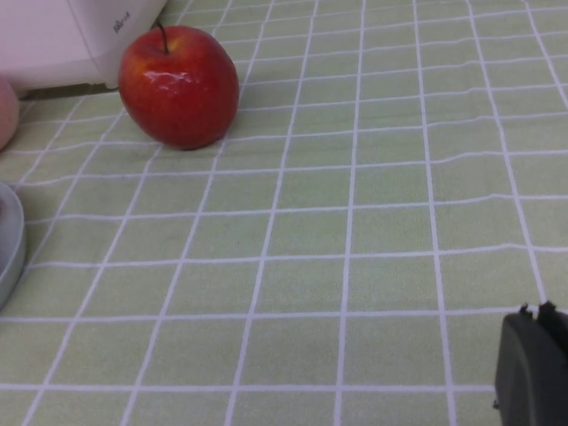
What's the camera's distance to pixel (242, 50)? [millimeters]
Roughly 500mm from the viewpoint.
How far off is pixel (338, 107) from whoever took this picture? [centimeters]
Pixel (338, 107) sits about 40.5cm away.
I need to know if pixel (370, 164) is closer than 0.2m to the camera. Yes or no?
No.
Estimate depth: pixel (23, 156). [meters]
Close to 0.433m.
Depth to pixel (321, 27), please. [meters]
It's 0.506m away.
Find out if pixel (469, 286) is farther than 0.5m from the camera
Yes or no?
No.
